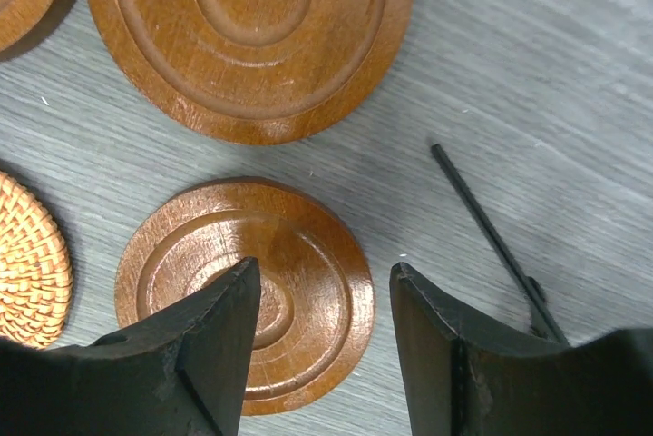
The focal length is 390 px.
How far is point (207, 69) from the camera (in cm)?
14.1
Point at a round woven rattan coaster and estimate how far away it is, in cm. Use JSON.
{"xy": [12, 286], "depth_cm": 16.5}
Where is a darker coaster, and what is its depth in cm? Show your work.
Position in the image: (244, 217)
Endpoints: (151, 215), (356, 361)
Apparent span = √((356 − 151)² + (361 − 215)²) = 252 px
Real span ≈ 10.9 cm
Depth = focal length × real span / apparent span = 390 × 10.9 / 252 = 16.9 cm
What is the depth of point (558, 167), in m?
0.163
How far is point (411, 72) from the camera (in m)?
0.150
